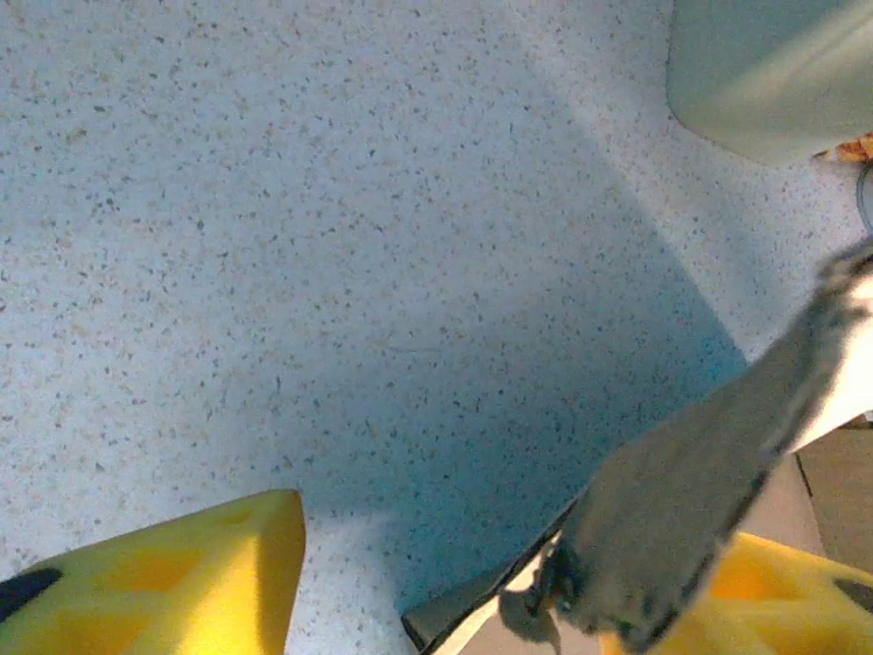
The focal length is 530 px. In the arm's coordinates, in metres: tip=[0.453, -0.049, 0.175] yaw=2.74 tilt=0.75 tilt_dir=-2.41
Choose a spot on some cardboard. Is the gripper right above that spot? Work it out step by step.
Cardboard: pixel (632, 549)
Going straight down, the gripper lands at: (316, 465)
Offset right in the picture: about 0.015 m
Offset up in the picture: about 0.000 m
Picture right, in the arm's axes = (cos(yaw), sin(yaw)) = (cos(2.74), sin(2.74)) = (-0.920, 0.391)
Picture up, in the arm's axes = (-sin(yaw), cos(yaw)) = (-0.391, -0.920)
Move = offset right * picture right + offset up * picture up = 0.015 * (-0.920, 0.391) + 0.000 * (-0.391, -0.920) = (-0.014, 0.006) m
Goal = tip + move = (0.453, -0.049) + (-0.014, 0.006) = (0.439, -0.043) m
Distance to move = sqrt((-0.014)^2 + 0.006^2) = 0.015 m
Lined up (within 0.02 m)? 0.015 < 0.02, so yes
